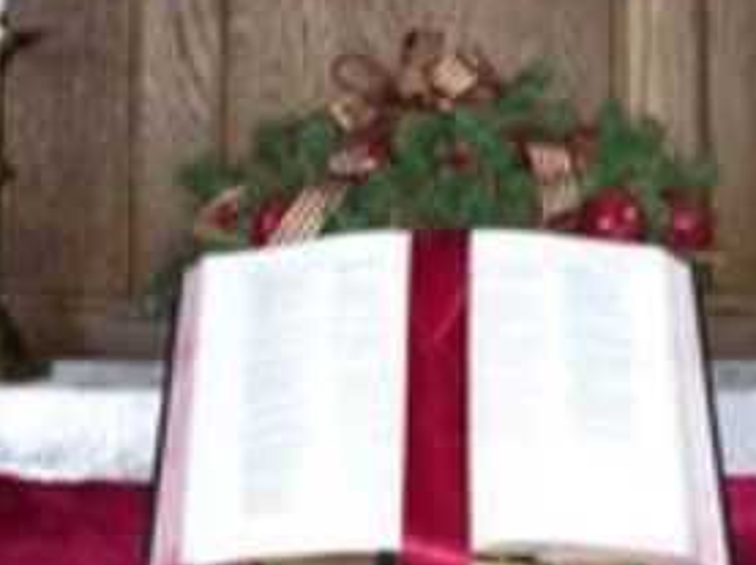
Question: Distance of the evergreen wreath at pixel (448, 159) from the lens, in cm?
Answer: 346.3

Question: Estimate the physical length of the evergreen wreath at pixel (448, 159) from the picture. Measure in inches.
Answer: 18.4

